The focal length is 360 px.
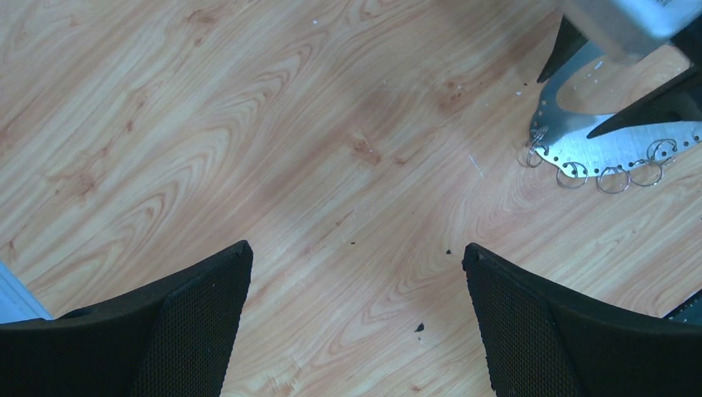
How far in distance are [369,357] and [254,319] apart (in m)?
0.111

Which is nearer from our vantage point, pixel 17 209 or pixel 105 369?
pixel 105 369

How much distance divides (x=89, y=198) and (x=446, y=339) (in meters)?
0.348

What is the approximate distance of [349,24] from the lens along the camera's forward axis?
302 millimetres

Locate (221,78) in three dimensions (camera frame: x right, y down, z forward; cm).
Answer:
(-11.8, -10.7, 30.9)

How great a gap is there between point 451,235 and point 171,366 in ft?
0.856

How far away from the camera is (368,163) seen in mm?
312

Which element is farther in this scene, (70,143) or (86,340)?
(70,143)

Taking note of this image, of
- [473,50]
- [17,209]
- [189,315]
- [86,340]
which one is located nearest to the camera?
[86,340]

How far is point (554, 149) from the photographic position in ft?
1.000

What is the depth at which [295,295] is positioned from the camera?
323 millimetres

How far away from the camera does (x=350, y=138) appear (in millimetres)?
310

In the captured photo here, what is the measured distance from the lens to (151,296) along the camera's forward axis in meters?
0.089

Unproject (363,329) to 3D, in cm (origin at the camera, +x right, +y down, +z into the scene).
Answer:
(0.5, 11.6, 32.4)

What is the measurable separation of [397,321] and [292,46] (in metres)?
0.258

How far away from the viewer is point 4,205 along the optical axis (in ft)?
1.062

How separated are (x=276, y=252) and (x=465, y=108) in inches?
8.17

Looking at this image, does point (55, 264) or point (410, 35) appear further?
point (55, 264)

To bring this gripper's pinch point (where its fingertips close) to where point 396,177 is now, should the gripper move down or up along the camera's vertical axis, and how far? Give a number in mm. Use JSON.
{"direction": "up", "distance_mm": 40}

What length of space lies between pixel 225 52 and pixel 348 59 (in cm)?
10.7

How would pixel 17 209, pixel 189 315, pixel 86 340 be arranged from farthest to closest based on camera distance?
pixel 17 209 → pixel 189 315 → pixel 86 340

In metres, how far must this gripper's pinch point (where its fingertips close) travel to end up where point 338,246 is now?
0.171

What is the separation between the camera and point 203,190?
318 mm

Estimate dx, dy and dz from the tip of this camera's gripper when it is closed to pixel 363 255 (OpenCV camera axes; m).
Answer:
(0.007, 0.029, 0.169)

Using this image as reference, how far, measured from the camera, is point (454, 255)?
316 millimetres

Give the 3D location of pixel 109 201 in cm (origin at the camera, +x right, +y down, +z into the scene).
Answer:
(-22.5, -0.1, 32.1)

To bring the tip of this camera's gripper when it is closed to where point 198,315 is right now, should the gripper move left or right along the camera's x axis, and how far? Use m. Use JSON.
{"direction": "left", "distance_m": 0.045}
